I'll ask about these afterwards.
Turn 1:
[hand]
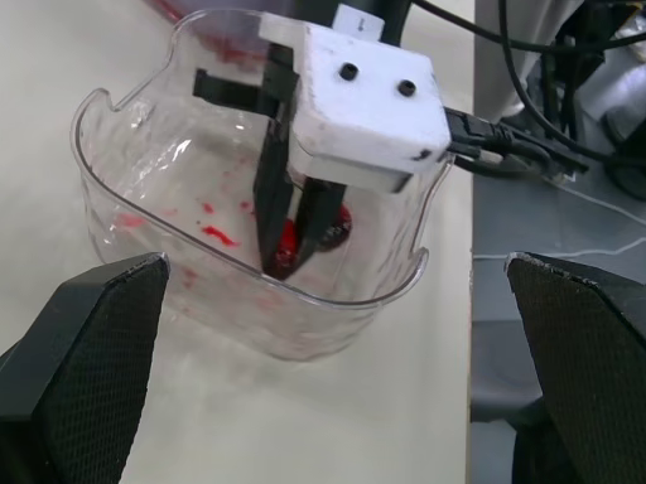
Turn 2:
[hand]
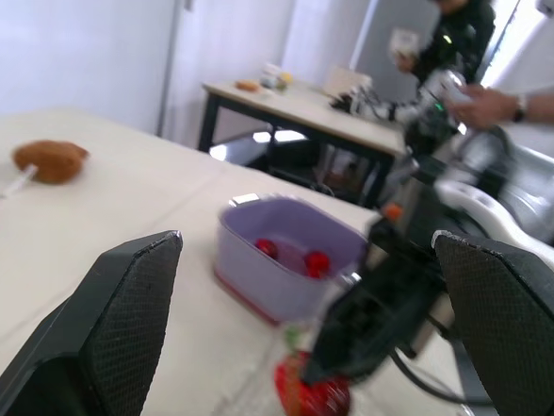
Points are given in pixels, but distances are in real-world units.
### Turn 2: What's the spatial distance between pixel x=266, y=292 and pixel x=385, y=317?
7.8 in

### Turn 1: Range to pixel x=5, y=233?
8.3 in

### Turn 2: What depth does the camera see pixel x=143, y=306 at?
2.9 in

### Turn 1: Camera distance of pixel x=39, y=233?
8.5 in

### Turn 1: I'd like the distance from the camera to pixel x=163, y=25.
13.1 in

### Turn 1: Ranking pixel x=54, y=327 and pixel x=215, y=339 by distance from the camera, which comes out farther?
pixel x=215, y=339

